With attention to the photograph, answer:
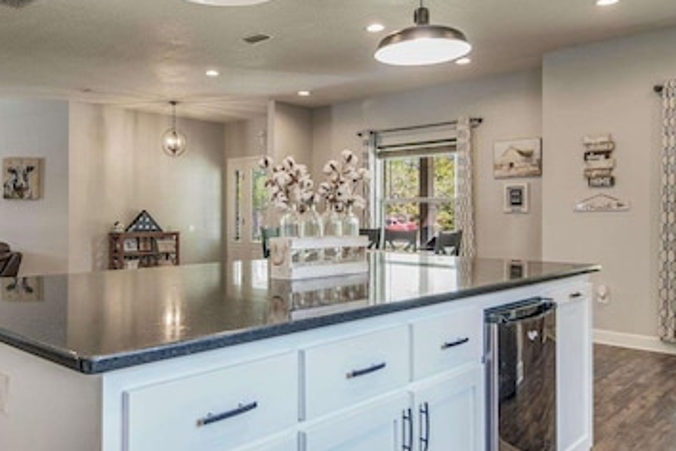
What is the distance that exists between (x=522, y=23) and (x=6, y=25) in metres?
4.25

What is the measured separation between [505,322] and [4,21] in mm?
4396

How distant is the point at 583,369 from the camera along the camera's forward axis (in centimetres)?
274

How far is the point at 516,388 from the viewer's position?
2.05 meters

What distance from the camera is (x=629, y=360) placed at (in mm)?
4993

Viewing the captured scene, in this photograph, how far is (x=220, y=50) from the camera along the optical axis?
17.5ft

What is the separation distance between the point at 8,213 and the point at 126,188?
164cm

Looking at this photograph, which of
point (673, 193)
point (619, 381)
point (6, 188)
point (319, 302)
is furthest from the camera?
point (6, 188)

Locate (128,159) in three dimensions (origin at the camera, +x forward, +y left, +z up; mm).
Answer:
(7982, 3096, 970)

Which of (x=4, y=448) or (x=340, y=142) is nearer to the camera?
(x=4, y=448)

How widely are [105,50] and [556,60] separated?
14.3 ft

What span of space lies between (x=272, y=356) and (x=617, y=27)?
200 inches

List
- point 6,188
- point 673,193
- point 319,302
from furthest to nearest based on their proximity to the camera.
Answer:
point 6,188 > point 673,193 > point 319,302

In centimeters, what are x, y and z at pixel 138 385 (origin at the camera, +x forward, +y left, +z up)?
(97, 36, -29)

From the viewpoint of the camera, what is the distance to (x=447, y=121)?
7127 millimetres

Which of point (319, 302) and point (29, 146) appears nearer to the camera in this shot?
point (319, 302)

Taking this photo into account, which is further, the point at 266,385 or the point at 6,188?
the point at 6,188

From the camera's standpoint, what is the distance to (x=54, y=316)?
125 cm

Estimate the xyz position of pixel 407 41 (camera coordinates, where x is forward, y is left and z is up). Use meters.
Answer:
(2.40, -0.27, 0.76)

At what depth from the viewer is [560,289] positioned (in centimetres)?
260

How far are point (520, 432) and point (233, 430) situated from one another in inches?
50.7

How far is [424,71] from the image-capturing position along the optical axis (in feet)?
21.4

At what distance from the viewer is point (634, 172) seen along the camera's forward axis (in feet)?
17.9
